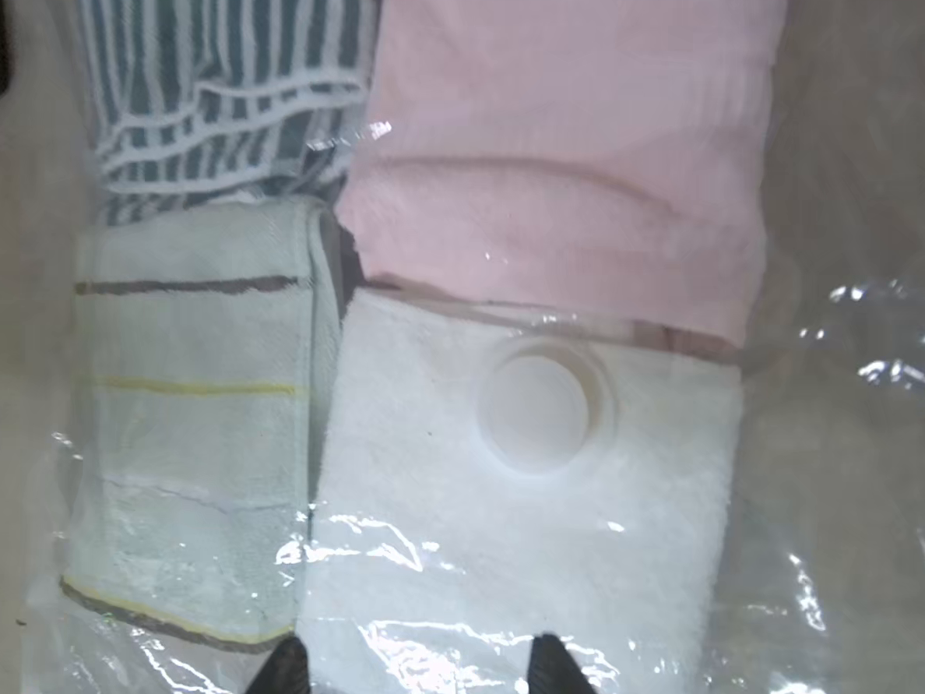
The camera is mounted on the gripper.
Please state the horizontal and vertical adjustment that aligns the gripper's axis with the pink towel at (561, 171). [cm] right by 5.1 centimetres and up by 6.2 centimetres
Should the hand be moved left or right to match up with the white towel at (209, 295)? left
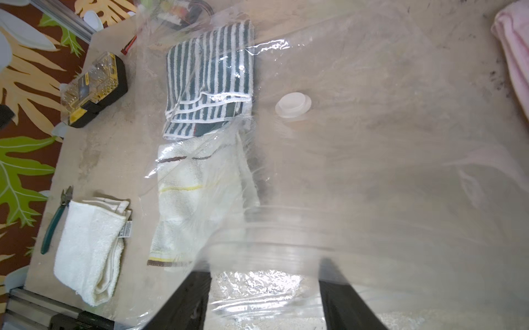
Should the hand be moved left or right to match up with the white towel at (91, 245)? left
